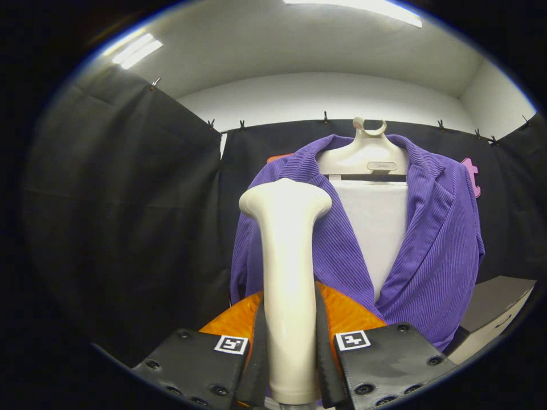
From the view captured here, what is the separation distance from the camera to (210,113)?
1.48 metres

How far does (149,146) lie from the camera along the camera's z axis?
0.62 meters

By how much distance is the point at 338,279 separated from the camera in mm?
188

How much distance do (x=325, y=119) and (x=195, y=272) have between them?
4.008 feet

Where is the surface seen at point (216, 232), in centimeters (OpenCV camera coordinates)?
(-32.1, 17.0, 100.7)

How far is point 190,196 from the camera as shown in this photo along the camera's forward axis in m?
0.85

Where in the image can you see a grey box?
(493,313)

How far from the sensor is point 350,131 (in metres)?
0.94

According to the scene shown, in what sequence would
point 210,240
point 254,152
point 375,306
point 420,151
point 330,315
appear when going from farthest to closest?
point 254,152, point 210,240, point 420,151, point 375,306, point 330,315

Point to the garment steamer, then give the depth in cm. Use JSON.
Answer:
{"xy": [287, 273], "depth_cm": 10.6}

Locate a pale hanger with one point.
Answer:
(365, 154)

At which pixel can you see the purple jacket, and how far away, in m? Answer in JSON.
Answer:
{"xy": [431, 239], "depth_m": 0.176}

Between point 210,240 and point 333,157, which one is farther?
point 210,240

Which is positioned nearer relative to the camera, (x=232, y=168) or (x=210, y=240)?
(x=210, y=240)

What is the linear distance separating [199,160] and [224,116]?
752 millimetres

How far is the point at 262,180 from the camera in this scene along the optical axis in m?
0.30

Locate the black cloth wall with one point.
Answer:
(117, 216)

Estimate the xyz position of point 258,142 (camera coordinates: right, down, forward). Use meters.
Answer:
(-0.102, -0.456, 1.119)

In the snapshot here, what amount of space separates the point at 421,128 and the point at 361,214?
3.786 feet

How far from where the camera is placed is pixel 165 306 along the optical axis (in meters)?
0.58

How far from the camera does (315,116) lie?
1.19 m

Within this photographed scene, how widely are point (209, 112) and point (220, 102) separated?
0.16m

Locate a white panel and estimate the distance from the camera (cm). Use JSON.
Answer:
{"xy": [376, 228], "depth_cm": 21.6}
